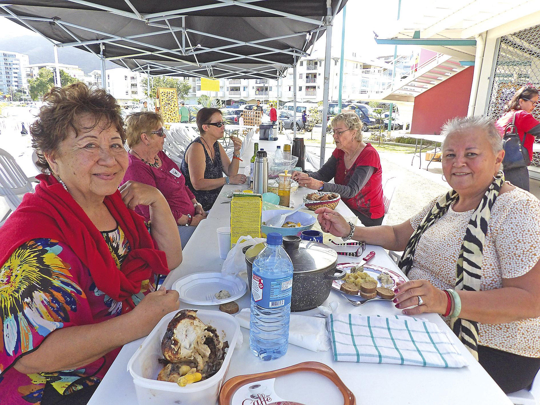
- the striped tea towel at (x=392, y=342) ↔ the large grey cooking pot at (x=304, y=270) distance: 287mm
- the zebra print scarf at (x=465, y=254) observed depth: 1369mm
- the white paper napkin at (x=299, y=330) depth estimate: 1027mm
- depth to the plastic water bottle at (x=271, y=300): 915mm
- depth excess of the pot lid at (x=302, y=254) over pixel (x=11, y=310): 195mm
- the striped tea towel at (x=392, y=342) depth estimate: 1014mm
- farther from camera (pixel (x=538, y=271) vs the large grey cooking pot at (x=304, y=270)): pixel (x=538, y=271)
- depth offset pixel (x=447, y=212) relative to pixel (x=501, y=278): 285mm
